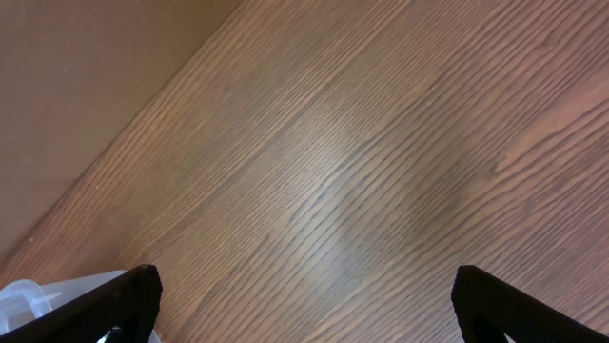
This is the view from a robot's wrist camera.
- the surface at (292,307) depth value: 38 cm.
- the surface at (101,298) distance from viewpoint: 7 cm.
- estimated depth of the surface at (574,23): 33 cm.
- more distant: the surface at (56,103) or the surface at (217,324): The surface at (217,324).
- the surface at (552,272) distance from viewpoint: 32 cm.
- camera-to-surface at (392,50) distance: 37 cm.
